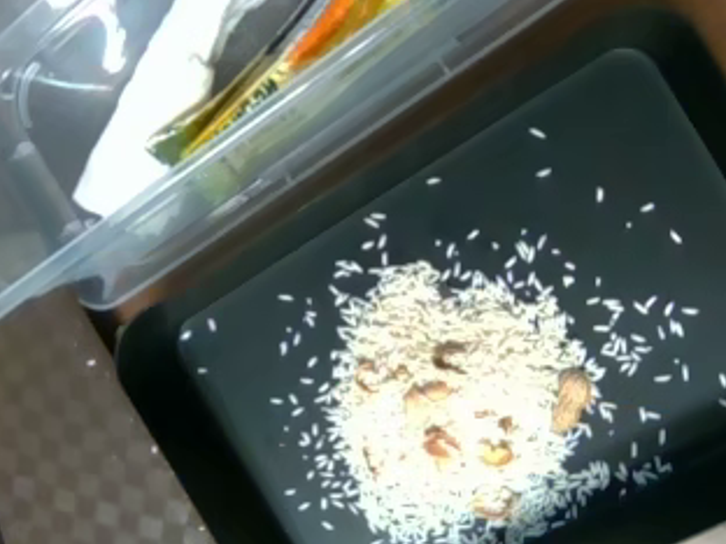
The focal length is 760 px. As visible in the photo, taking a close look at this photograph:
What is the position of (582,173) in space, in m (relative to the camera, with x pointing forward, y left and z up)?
(0.313, -0.091, 0.041)

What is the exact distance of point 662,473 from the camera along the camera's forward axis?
0.316 metres

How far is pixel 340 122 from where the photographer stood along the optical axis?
327 millimetres

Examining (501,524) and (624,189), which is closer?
(624,189)

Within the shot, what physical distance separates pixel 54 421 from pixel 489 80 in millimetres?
272

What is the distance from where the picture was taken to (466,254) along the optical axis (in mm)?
327

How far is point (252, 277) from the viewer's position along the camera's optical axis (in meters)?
0.352

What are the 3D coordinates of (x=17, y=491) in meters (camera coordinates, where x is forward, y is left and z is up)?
(0.395, 0.183, -0.116)

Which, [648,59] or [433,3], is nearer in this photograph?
[433,3]

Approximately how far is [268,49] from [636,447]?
0.227 metres

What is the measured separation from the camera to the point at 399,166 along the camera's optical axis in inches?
13.01

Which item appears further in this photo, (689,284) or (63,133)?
(63,133)

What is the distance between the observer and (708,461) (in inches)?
12.24

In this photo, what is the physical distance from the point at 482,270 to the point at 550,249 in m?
0.030

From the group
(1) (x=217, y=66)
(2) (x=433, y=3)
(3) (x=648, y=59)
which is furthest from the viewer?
(1) (x=217, y=66)

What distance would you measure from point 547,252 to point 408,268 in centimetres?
6.0

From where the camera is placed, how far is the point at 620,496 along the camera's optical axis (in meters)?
0.321

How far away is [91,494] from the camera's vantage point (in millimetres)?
384

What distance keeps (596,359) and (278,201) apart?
0.156 m

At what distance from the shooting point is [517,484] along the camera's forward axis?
331 mm

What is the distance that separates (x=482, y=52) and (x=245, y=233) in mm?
132

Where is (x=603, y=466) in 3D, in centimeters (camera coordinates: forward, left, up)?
(32.1, -10.4, -8.4)

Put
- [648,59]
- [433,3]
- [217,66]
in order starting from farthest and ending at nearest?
[217,66]
[648,59]
[433,3]
